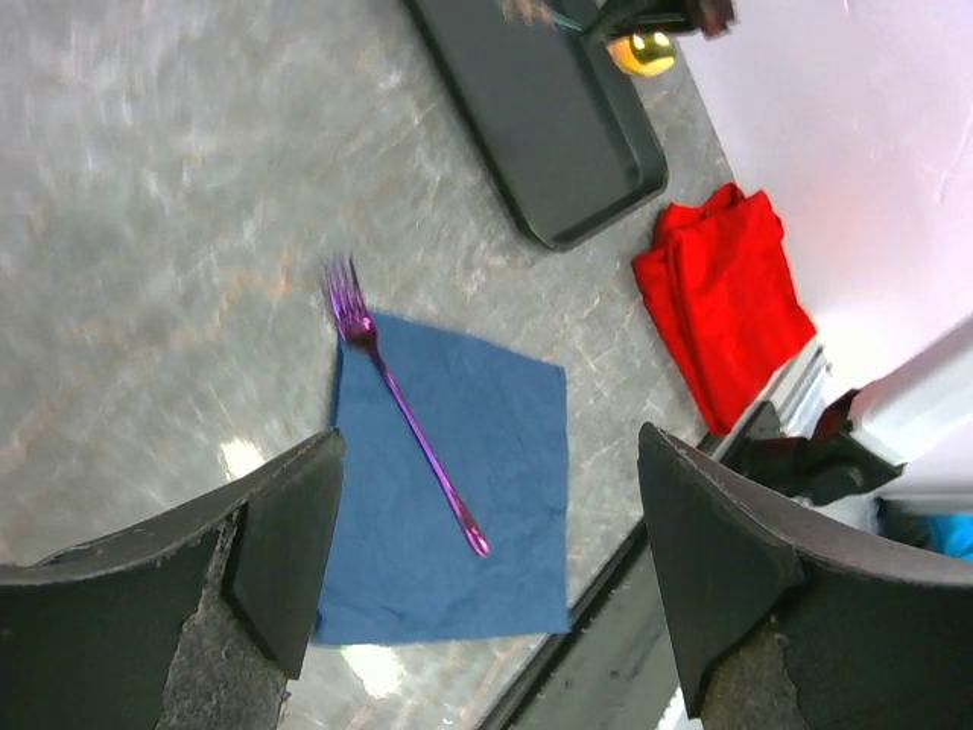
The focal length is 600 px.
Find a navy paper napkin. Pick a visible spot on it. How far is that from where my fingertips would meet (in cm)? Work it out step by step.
Where the fingertips would meet: pixel (488, 441), depth ≈ 14.9 cm
Navy paper napkin: pixel (406, 581), depth ≈ 35.9 cm
Forward = object depth - fingertip depth = 35.9 - 14.9 = 21.0 cm
Right of the fingertips ≈ -5.2 cm
Down from the fingertips ≈ 11.1 cm
Distance = √(forward² + right² + down²) = √(21.0² + (-5.2)² + 11.1²) = 24.3 cm
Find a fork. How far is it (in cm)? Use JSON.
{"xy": [356, 326], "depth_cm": 36.9}
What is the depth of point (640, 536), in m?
0.514
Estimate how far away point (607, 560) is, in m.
0.482
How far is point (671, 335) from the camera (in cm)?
58.3
